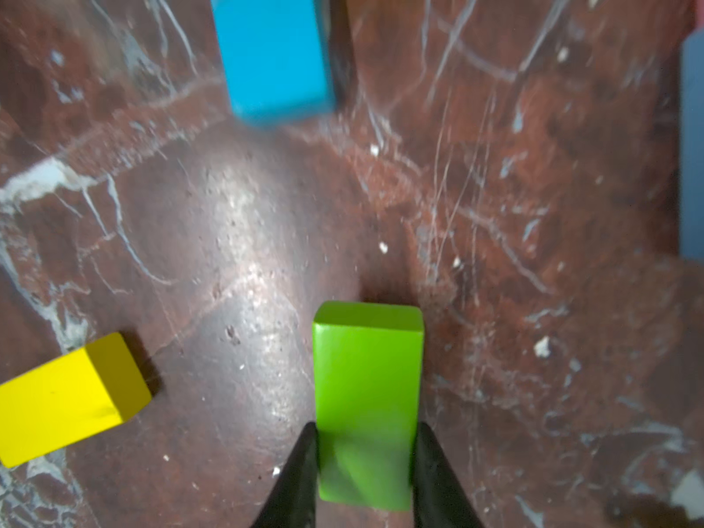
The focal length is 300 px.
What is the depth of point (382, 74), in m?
0.096
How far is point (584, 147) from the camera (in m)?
0.093
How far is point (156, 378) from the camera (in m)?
0.122
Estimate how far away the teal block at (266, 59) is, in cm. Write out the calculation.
Physical span ~ 3.1 cm
Opposite edges: (222, 63), (328, 55)
Span in the image = sqrt((328 - 222)**2 + (63 - 55)**2) = 106 px
Depth = focal length * physical span / span in the image = 300 * 3.1 / 106 = 8.8 cm
